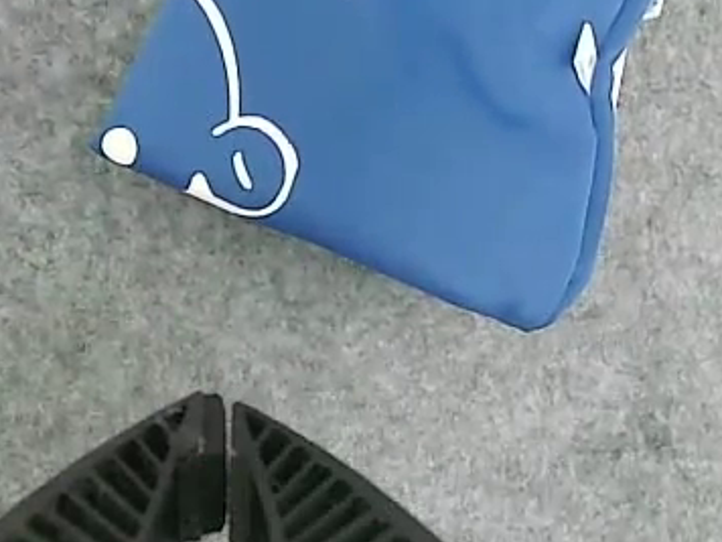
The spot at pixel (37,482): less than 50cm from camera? yep
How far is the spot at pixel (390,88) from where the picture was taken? around 25.9cm
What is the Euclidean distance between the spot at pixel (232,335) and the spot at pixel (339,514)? around 17.4cm
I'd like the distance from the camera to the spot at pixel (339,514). around 10.9cm
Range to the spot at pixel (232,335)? around 27.9cm
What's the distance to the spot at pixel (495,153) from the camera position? around 26.7cm
